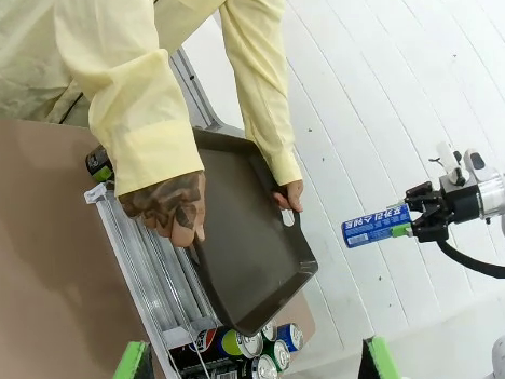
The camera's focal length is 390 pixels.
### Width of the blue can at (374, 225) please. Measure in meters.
I'd say 0.049 meters.

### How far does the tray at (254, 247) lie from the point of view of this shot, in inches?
It's about 25.0 inches away.

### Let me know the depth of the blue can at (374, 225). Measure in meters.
0.653 meters, roughly.

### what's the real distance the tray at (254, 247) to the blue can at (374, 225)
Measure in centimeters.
22.8 centimeters

